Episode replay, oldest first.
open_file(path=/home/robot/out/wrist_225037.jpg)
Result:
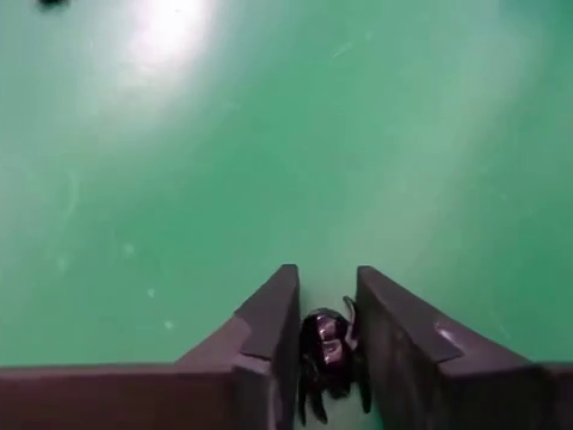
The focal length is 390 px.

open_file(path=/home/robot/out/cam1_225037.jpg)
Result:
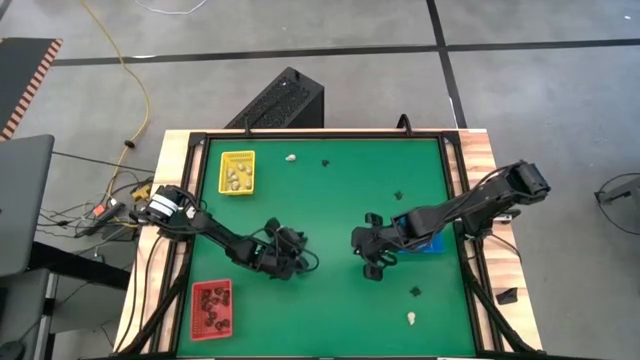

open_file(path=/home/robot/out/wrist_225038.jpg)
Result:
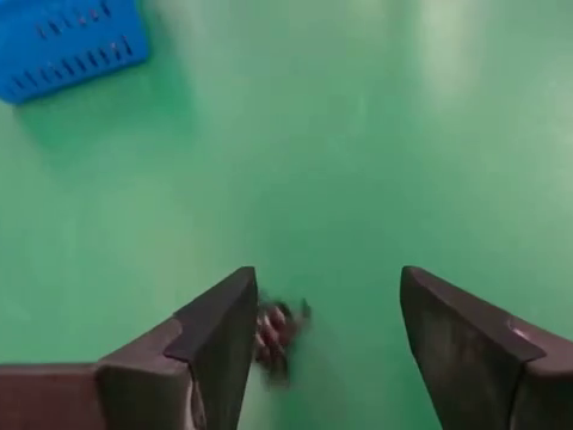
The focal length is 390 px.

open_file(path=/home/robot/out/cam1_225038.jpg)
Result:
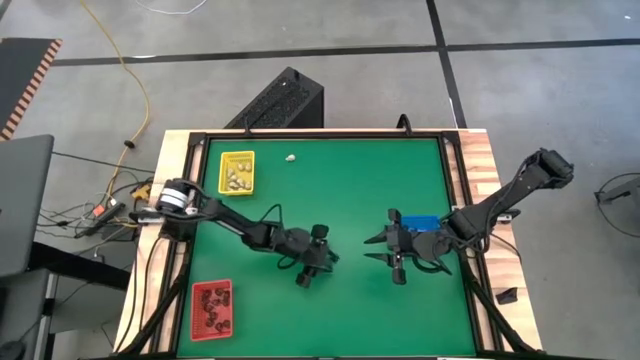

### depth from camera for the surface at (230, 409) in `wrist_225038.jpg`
Approximately 0.080 m.

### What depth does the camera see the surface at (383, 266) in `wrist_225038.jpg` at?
Approximately 0.143 m.

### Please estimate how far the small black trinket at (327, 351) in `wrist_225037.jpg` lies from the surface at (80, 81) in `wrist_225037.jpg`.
Approximately 0.142 m.

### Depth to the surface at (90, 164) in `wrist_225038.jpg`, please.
Approximately 0.198 m.

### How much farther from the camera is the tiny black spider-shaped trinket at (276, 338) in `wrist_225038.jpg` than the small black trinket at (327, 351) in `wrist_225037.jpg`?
0.031 m.

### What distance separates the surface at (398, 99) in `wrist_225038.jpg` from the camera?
Approximately 0.193 m.

